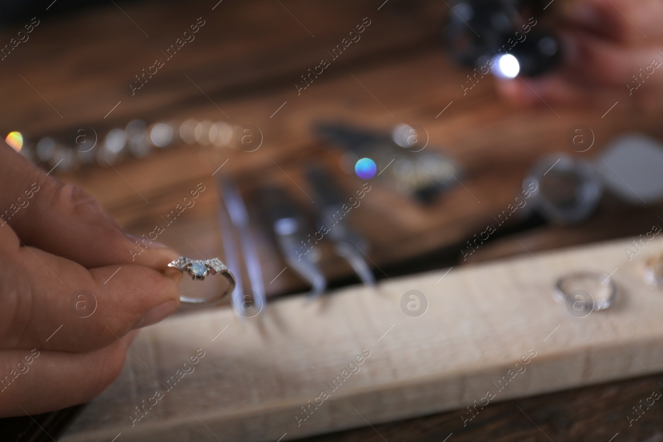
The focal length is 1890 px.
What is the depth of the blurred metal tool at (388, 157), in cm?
68.9
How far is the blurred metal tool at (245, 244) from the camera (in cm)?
64.3
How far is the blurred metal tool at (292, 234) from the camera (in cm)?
64.4
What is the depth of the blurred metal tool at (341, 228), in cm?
65.3
